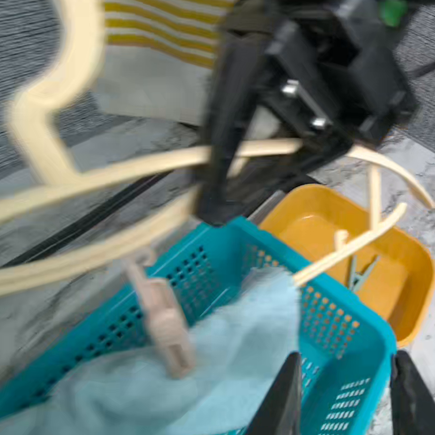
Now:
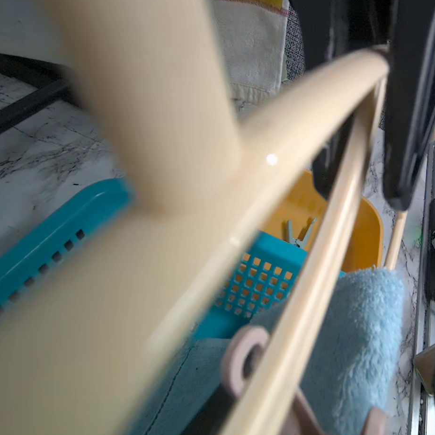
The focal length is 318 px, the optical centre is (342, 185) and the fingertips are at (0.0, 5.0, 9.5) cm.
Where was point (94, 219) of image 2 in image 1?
[210, 239]
